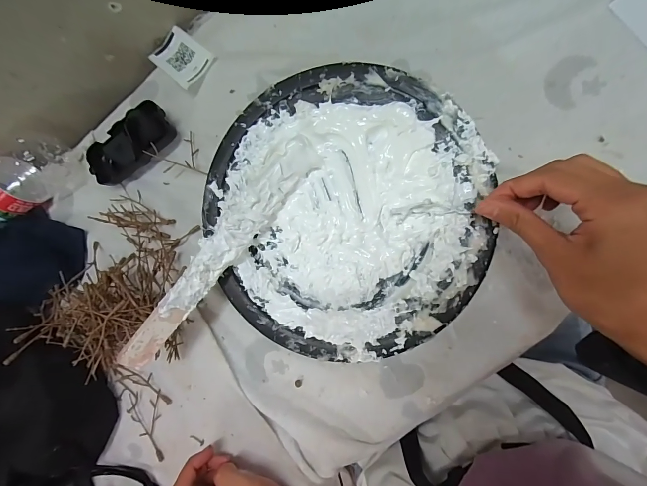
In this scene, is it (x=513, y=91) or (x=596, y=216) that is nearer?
(x=596, y=216)

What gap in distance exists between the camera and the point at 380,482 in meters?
0.400

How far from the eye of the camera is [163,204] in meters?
0.374

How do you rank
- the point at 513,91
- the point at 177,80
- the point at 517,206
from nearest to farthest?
the point at 517,206, the point at 513,91, the point at 177,80

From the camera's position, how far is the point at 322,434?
337mm

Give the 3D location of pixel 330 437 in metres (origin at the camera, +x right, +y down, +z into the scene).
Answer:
(0.007, 0.204, 0.335)

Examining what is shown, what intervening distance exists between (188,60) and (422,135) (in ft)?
0.935

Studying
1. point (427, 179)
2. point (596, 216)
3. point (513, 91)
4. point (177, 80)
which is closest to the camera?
point (596, 216)

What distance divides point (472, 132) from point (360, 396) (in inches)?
10.85

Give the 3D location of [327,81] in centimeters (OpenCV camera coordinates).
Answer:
(0.3, -15.0, 29.5)

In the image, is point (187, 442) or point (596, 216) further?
point (187, 442)

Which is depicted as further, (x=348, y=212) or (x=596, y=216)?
(x=348, y=212)

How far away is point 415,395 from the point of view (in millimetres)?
318

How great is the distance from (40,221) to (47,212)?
0.045 feet

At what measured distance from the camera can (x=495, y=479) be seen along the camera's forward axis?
0.268 m

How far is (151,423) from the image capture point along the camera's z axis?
0.378m

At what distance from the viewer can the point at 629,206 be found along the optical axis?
0.185 metres

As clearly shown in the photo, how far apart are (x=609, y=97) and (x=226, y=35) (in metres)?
0.400

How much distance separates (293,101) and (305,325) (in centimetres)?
21.3

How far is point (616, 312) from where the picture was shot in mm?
199

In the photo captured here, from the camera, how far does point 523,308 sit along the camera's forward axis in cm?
29.9

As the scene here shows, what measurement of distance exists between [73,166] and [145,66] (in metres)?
0.152

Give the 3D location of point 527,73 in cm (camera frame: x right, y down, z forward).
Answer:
(20.4, -17.0, 31.9)
